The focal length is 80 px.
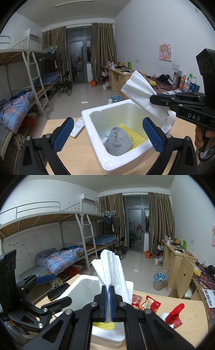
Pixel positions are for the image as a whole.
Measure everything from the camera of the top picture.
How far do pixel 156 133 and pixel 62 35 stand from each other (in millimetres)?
3867

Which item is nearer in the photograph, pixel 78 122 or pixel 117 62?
pixel 78 122

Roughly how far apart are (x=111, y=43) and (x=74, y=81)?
7.653 ft

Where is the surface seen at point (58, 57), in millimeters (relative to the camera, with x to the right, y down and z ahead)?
(-1860, -1347, 2493)

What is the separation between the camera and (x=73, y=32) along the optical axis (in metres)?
2.624

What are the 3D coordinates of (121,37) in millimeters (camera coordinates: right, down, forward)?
(477, -2057, 2521)

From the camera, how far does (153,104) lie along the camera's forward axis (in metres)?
0.149

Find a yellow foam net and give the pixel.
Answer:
[133, 133]

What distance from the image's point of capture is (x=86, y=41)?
9.707 feet

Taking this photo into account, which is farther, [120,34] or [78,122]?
[120,34]

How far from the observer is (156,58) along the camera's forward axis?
128.1 cm

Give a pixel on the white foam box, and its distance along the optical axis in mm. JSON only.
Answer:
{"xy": [86, 118], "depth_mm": 190}

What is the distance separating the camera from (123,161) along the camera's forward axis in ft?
0.303

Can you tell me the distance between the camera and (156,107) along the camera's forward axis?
14.6 centimetres

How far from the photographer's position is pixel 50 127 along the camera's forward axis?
32.8cm

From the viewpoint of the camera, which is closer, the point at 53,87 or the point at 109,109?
the point at 109,109

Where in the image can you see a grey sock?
(118, 142)

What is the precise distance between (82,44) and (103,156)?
3.772 m

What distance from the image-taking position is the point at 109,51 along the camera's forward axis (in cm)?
317.8

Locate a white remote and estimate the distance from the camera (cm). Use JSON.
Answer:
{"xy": [77, 126], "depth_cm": 33.8}

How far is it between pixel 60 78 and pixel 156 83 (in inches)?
133.80

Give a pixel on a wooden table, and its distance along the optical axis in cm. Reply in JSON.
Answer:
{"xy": [75, 155], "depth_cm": 22.2}
